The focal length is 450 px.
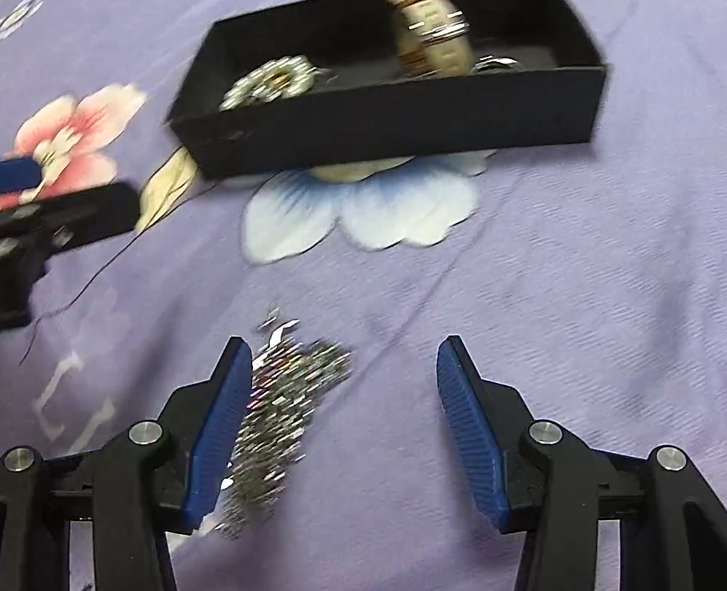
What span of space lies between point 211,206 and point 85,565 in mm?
172

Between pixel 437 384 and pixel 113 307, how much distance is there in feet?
0.47

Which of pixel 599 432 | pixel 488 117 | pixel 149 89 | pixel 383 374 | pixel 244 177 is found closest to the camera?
pixel 599 432

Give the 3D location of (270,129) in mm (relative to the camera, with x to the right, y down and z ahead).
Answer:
(-40, -70, 179)

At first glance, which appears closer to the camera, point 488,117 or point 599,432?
point 599,432

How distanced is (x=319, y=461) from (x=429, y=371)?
0.05m

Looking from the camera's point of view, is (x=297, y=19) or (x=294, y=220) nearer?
(x=294, y=220)

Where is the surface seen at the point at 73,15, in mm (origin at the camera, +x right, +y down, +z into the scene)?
(-322, -297, 345)

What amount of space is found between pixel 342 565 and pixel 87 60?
39.5 cm

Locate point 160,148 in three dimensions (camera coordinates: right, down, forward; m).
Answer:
(-0.115, -0.080, 0.224)

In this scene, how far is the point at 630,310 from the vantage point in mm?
138

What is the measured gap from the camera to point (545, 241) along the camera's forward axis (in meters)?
0.16

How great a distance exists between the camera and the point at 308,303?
6.60 inches

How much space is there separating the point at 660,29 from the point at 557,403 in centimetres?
24.4

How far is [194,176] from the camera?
21.2cm

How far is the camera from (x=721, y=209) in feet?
0.47

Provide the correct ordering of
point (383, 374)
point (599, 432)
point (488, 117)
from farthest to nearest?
1. point (488, 117)
2. point (383, 374)
3. point (599, 432)

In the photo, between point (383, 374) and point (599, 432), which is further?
point (383, 374)

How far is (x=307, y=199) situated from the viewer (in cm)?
19.3

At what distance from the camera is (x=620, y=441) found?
118 millimetres

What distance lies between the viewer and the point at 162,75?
257mm

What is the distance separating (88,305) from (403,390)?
14.6 cm

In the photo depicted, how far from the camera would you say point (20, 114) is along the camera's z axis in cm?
26.9
